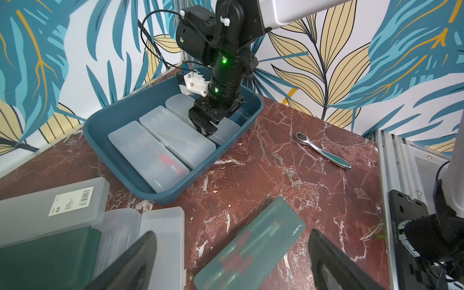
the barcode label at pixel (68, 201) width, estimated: 3.1 cm
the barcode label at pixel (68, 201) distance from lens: 26.3 cm
